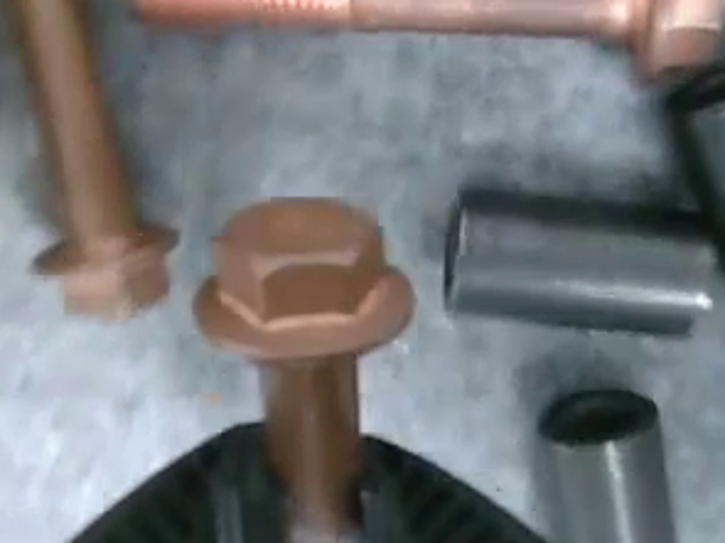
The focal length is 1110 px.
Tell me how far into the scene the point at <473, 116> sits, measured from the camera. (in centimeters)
15.6 centimeters
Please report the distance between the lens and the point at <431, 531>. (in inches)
4.1 inches
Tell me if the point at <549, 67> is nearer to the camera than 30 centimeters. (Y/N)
Y
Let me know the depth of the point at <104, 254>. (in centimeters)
15.1 centimeters
